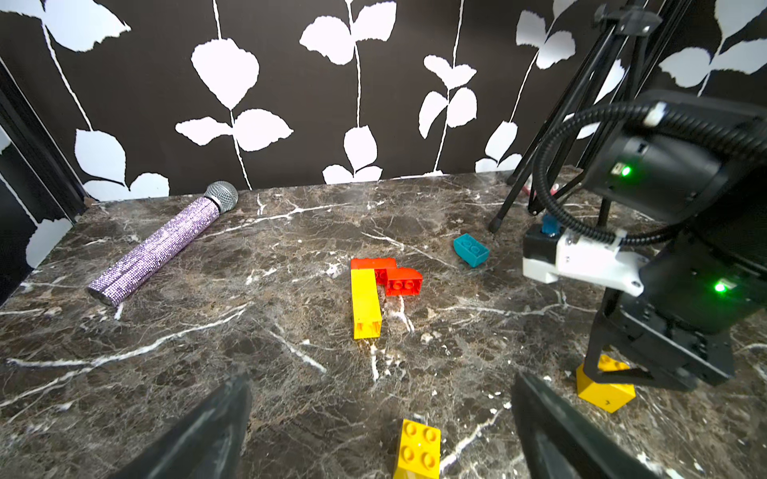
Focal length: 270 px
Which way should the gripper move sideways to line up with the teal brick seen at [470, 250], left or right?
right
gripper close to the yellow bar: should it move right or left to line up?
left
